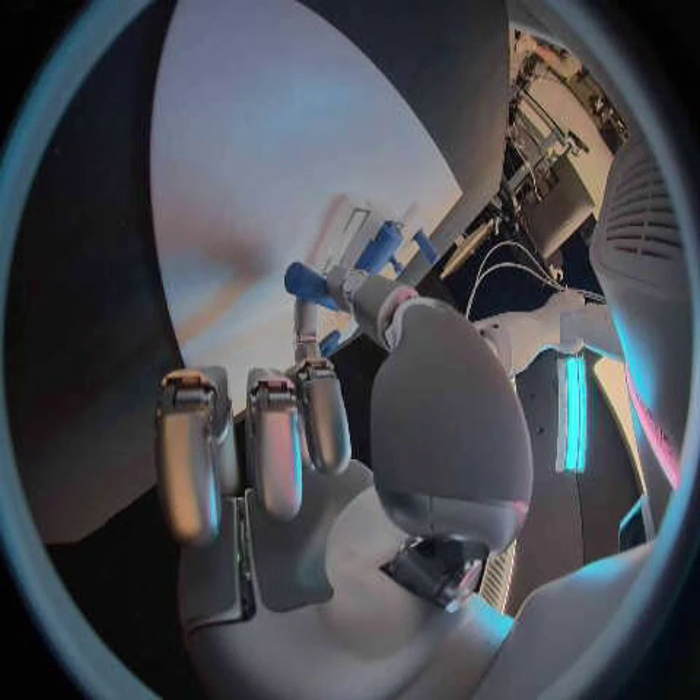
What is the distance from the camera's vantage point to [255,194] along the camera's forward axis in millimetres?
77

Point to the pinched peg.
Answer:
[305,276]

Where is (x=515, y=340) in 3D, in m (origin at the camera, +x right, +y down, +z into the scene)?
(0.342, -0.014, 0.306)

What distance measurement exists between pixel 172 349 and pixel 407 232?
263 millimetres

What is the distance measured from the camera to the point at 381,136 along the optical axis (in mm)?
93

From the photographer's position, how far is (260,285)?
128mm

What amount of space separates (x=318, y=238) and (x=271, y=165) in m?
0.066

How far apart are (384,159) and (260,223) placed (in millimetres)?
91

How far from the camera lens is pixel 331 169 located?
0.095 meters

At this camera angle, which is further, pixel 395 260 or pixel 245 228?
pixel 395 260

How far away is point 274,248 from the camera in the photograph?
0.113m

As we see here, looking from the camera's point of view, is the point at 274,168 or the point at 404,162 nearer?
the point at 274,168

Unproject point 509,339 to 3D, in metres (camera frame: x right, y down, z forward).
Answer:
(0.327, -0.016, 0.309)

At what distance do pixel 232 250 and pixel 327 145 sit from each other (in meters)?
0.067

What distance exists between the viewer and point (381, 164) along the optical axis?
0.113 metres

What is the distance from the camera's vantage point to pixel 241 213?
0.259 ft

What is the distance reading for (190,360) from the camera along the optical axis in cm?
12.3
